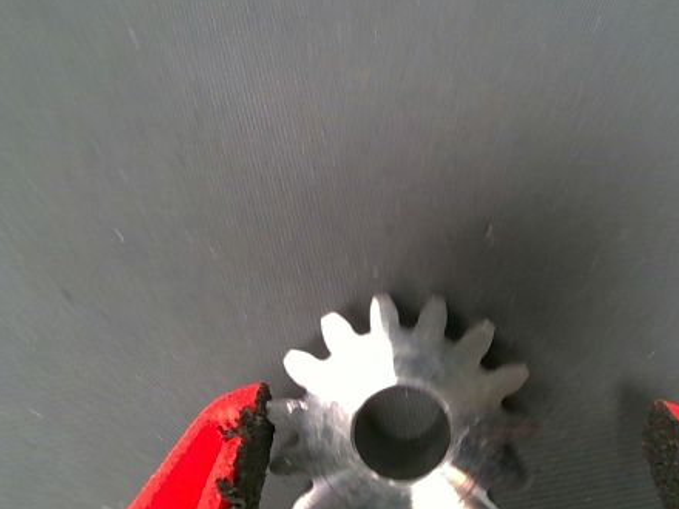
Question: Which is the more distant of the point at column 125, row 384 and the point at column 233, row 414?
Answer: The point at column 125, row 384.

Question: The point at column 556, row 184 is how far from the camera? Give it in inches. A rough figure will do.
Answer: Around 4 inches.

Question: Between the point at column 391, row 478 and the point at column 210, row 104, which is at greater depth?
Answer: The point at column 210, row 104.

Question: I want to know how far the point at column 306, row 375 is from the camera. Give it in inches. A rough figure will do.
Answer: Around 4 inches.

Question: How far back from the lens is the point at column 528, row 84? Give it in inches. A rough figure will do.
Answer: Around 4 inches.

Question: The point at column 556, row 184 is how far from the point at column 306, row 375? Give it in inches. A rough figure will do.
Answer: Around 2 inches.

